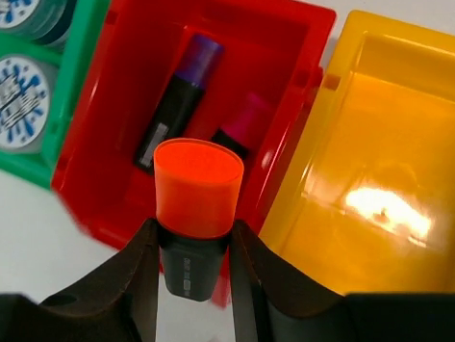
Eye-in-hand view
I'm about to grab the orange-capped highlighter. How wide is it? Report lengths in centimeters. Reply in plain English.
Around 3 cm across.
Order the yellow-orange bin and the orange-capped highlighter by distance to the camera: which is closest? Reply in plain English.
The orange-capped highlighter sits closer.
The yellow-orange bin seen at (390, 203) to the orange-capped highlighter seen at (199, 172), how far? Report lengths in centimeters. Reply in plain English.
Looks like 17 cm.
